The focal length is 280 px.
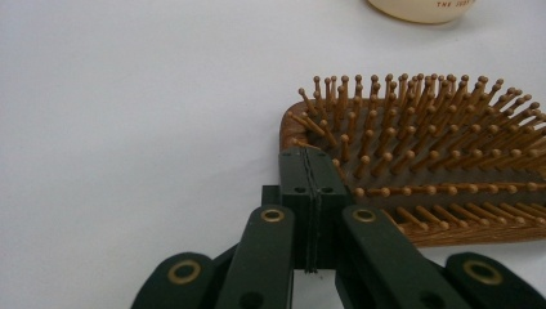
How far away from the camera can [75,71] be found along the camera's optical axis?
0.598 feet

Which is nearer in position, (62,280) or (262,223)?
(262,223)

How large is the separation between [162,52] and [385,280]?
20.5 cm

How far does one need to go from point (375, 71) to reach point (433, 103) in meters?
0.073

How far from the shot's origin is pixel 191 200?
0.130 meters

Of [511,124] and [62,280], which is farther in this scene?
[511,124]

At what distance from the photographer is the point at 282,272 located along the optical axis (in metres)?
0.053

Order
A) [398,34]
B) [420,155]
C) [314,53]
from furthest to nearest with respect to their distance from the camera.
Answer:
[398,34]
[314,53]
[420,155]

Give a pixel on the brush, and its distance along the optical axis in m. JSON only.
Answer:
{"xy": [425, 160], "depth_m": 0.115}

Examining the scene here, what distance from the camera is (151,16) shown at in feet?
0.761

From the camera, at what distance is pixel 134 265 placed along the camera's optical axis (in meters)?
0.110

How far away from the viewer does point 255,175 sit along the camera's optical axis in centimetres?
14.0

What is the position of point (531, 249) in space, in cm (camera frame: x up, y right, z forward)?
(-3.6, 9.9, 10.7)

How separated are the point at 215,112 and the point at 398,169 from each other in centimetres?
10.5

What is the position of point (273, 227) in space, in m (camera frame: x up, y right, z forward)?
(-0.017, 0.000, 0.067)

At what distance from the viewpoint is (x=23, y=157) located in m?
0.139

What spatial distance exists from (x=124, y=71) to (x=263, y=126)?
104 millimetres

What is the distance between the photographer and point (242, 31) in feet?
0.735
